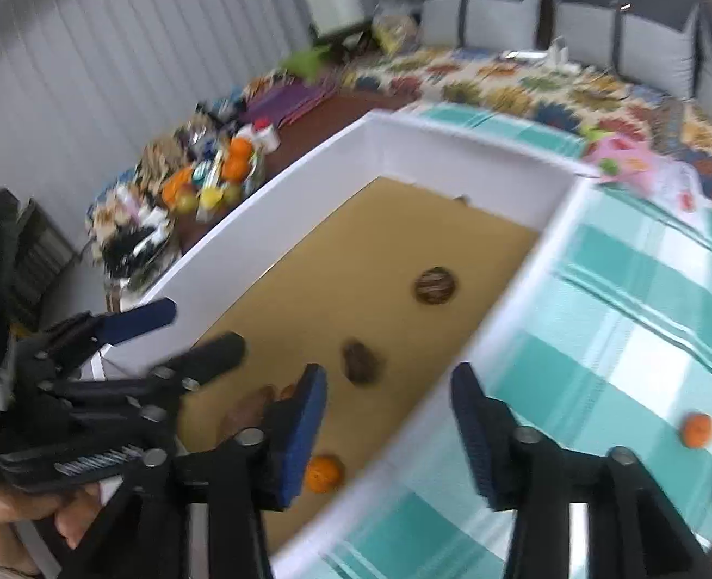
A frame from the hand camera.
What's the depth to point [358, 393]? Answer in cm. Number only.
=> 29.4
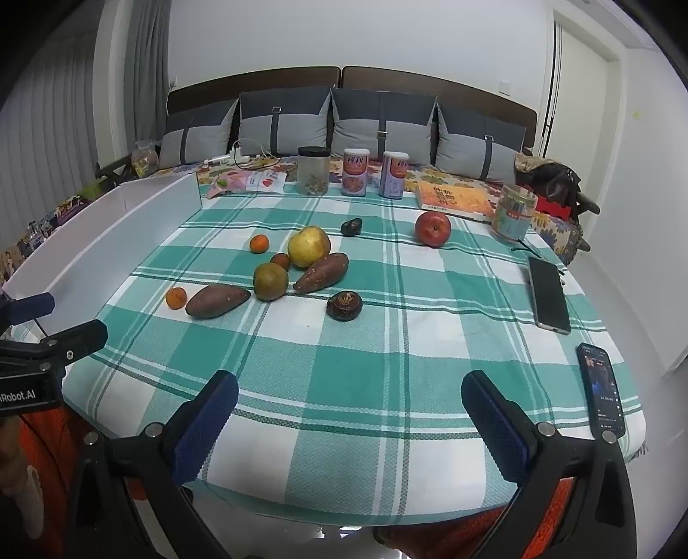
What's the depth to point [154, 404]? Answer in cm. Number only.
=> 20.6
